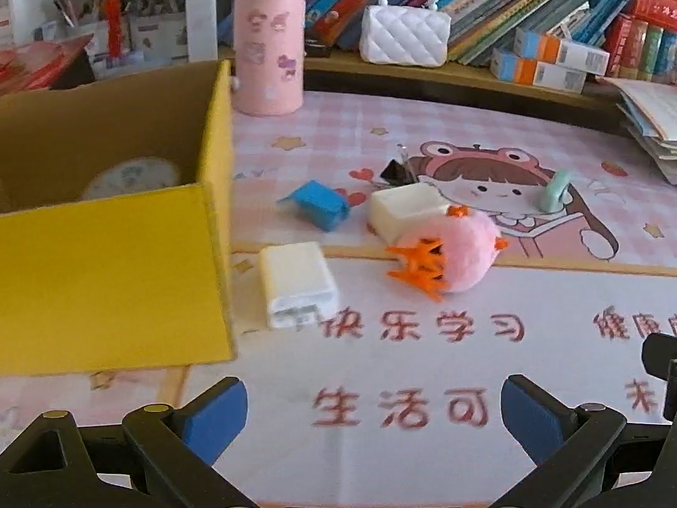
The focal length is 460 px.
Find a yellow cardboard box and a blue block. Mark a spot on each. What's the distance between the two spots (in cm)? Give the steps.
Yellow cardboard box: pixel (58, 271), depth ≈ 19.0 cm
Blue block: pixel (319, 204), depth ≈ 35.8 cm
Gap across the image ≈ 12.4 cm
Depth gap = 35.8 - 19.0 = 16.8 cm
Distance = √(gap across the image² + depth gap²) = √(12.4² + 16.8²) = 20.9 cm
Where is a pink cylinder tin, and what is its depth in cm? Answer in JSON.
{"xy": [269, 48], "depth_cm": 48.6}
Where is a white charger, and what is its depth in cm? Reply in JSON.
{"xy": [297, 284], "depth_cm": 28.4}
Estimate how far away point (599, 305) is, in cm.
33.2
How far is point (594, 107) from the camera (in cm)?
64.5
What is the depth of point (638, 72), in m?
0.717
